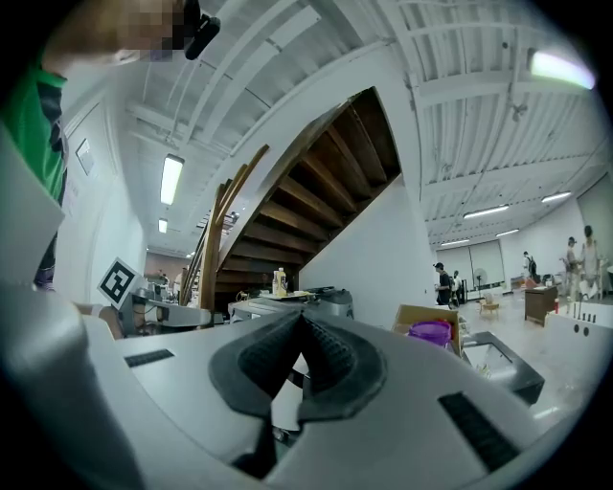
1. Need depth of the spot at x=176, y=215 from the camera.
About 271.8 cm.
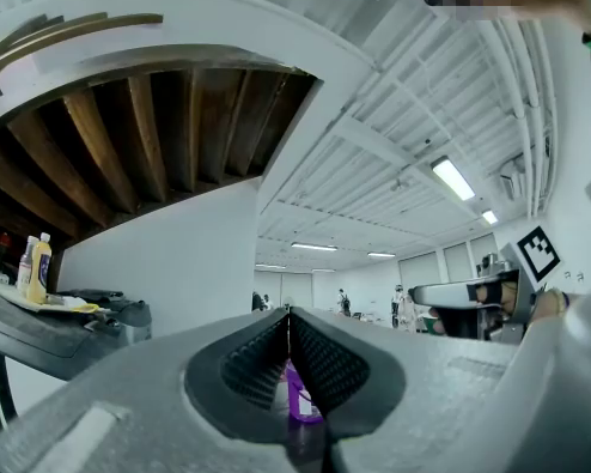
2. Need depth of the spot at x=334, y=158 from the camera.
About 191.7 cm.
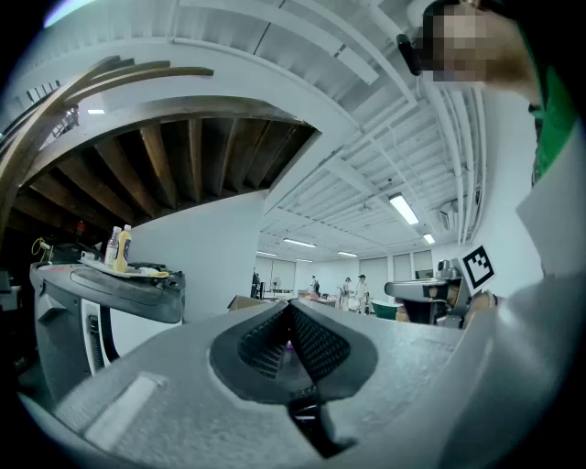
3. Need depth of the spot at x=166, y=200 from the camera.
About 115.7 cm.
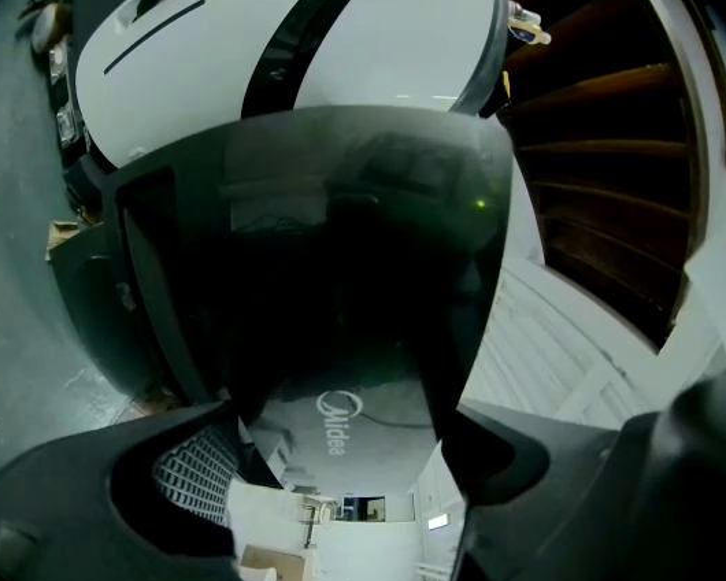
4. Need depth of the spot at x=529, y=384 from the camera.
About 184.7 cm.
